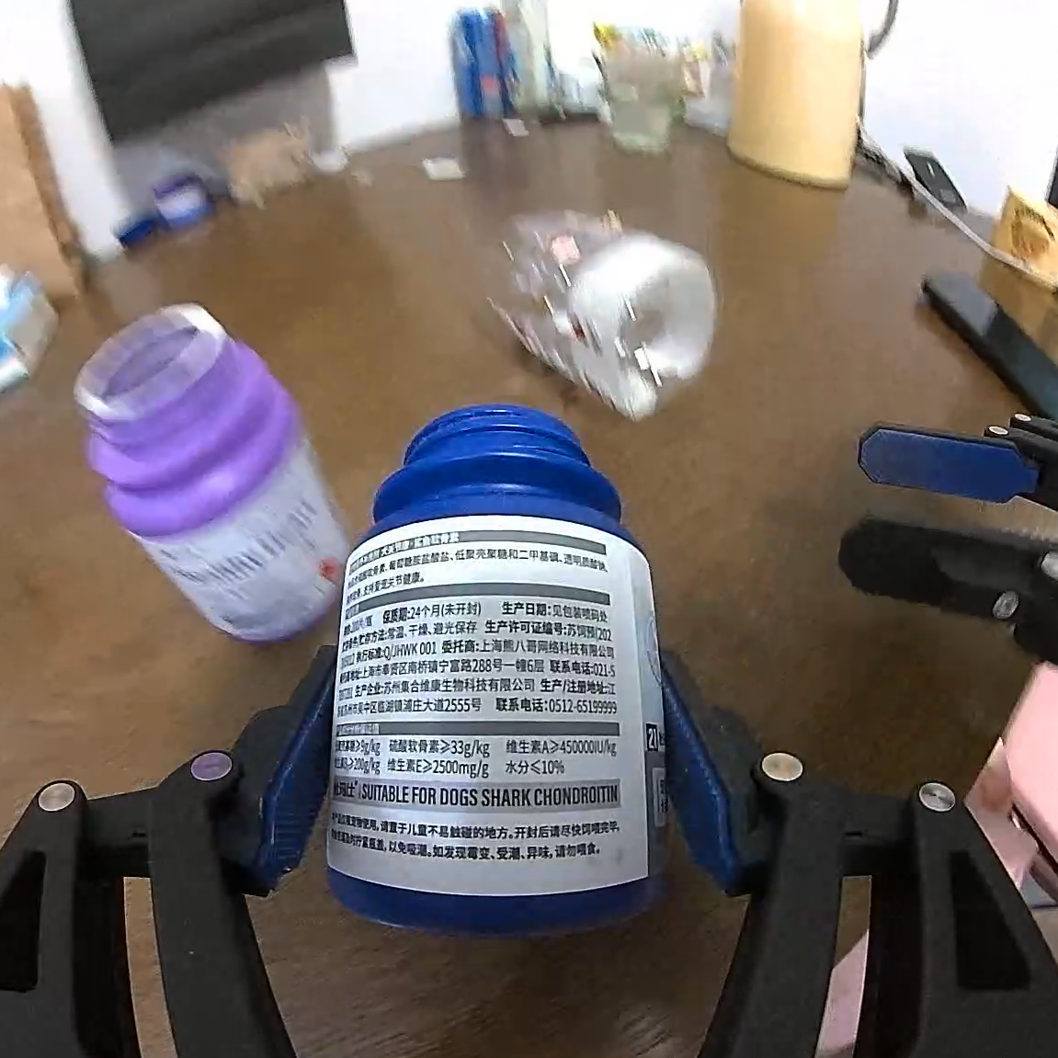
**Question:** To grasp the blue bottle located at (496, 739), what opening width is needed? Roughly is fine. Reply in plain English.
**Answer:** My estimate is 0.06 m.

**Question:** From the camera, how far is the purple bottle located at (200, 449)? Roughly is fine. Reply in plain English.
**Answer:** The camera is 0.13 m from the purple bottle located at (200, 449).

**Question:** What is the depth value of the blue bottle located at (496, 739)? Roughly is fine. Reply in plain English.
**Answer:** The blue bottle located at (496, 739) sits about 0.08 m away.

